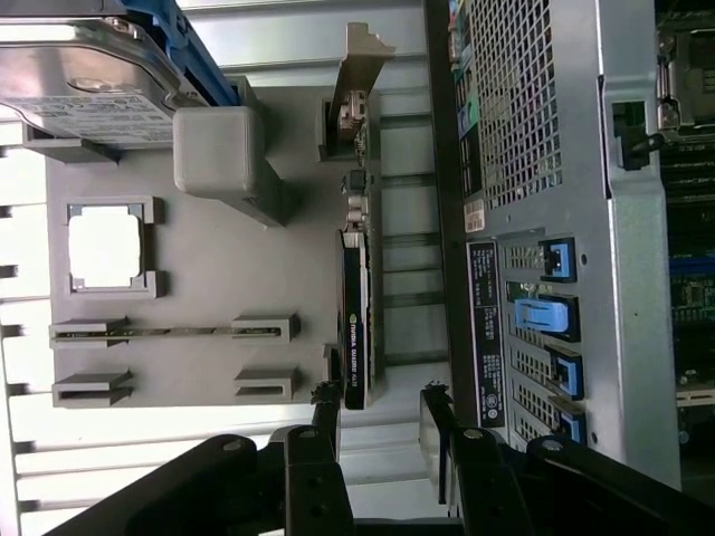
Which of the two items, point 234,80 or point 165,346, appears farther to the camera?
point 165,346

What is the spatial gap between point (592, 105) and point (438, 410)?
0.10 m

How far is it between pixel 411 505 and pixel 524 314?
0.641 ft

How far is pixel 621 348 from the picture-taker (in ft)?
0.42

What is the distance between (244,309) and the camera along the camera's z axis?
289mm

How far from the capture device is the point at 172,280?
287mm

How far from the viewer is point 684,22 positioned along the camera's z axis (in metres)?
0.27

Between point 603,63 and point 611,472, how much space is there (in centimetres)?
10.9

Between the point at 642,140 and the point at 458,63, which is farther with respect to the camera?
the point at 458,63

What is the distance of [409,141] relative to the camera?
0.29 meters

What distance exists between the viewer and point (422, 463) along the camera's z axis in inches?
11.79

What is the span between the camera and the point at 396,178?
0.964 feet

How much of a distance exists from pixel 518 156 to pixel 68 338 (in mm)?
267

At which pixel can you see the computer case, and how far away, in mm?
(630, 314), 127 mm

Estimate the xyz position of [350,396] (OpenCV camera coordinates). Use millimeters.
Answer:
(-3, 62, 219)

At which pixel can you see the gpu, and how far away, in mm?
(354, 325), 215 mm

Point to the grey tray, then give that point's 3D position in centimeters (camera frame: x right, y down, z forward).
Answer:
(201, 279), at (-10.1, 0.4, 28.7)

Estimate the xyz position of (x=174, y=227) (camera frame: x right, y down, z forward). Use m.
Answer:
(-0.119, -0.030, 0.286)

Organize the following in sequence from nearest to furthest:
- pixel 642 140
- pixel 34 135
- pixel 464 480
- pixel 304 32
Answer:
pixel 464 480, pixel 642 140, pixel 34 135, pixel 304 32

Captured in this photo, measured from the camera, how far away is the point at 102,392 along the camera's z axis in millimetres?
267
